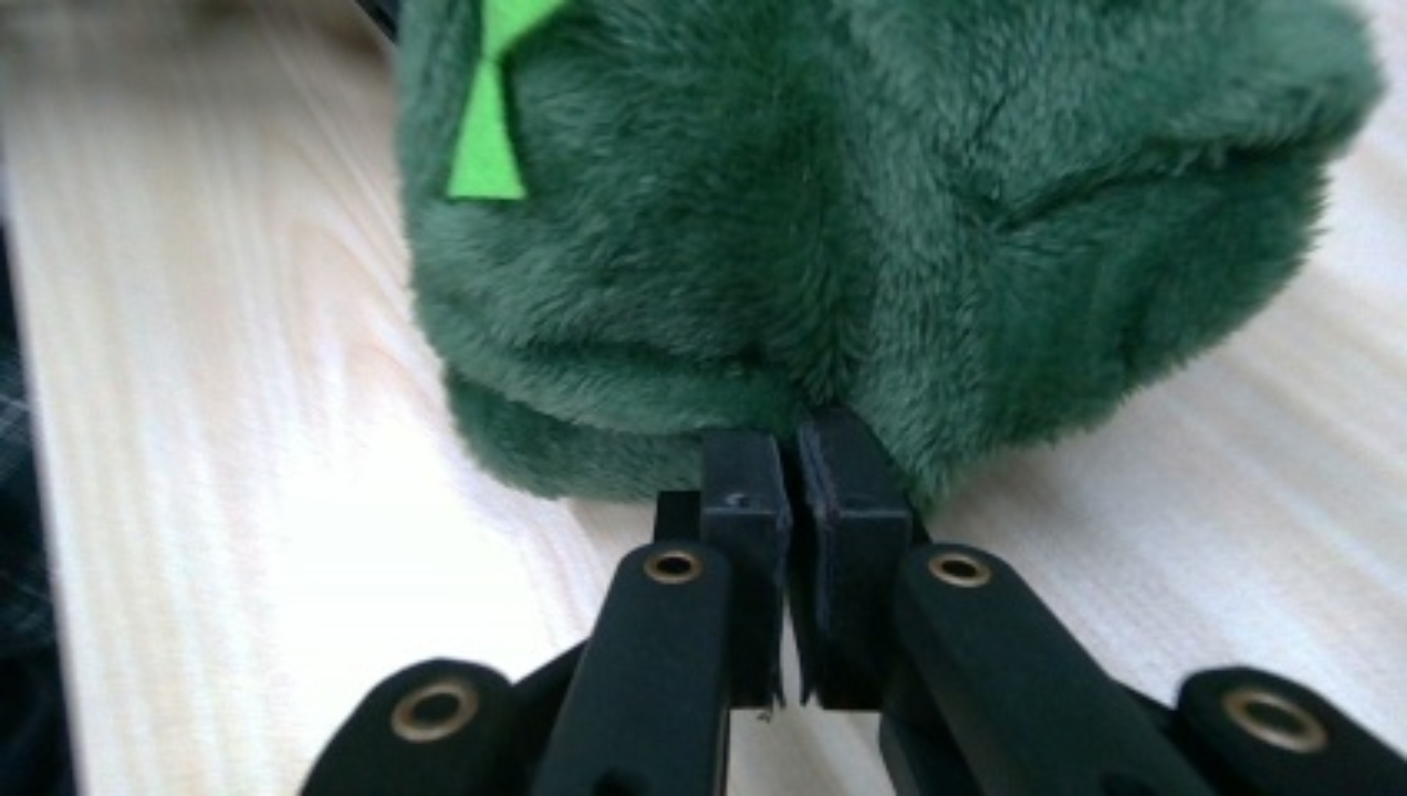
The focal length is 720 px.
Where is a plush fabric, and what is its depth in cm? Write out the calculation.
Location: (864, 200)
Edge pixels: (413, 253), (1305, 253)
Size in the image = 1305 - 413 = 892 px
Actual size: about 9.9 cm
Distance = focal length * actual size / size in the image = 720 * 9.9 / 892 = 8.0 cm
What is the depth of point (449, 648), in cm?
12.3
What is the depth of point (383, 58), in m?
0.20
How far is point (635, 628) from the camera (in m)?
0.06
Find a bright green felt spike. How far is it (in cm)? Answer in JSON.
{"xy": [489, 114], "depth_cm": 8.7}
